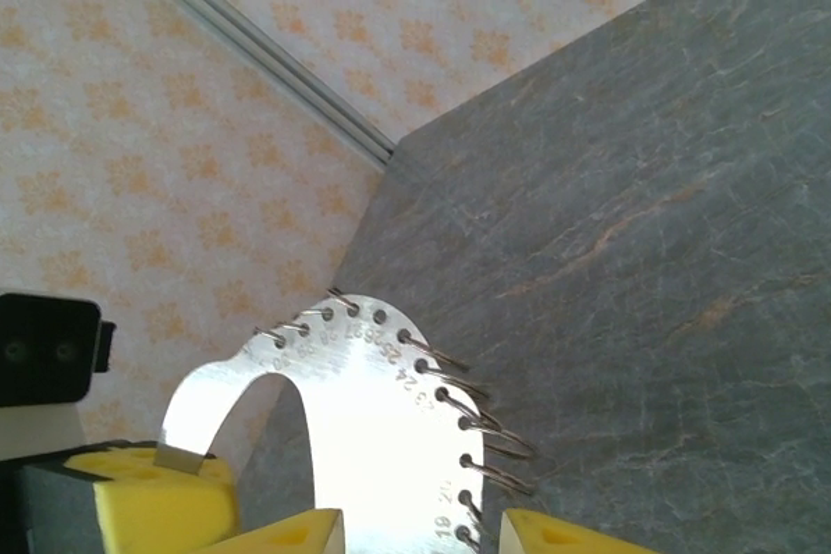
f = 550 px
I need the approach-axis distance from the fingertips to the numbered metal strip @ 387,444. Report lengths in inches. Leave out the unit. 1.9
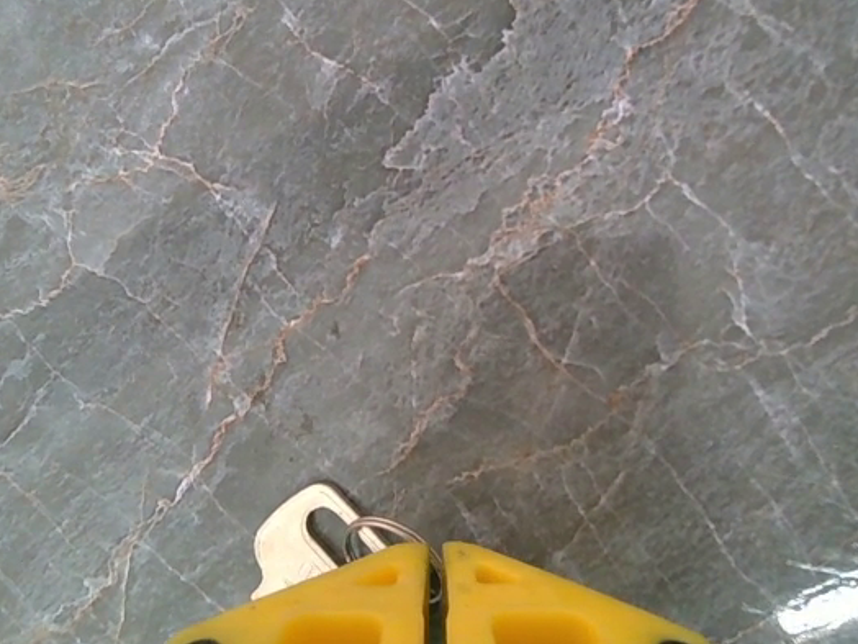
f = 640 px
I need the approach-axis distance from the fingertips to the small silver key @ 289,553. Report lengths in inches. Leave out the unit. 0.4
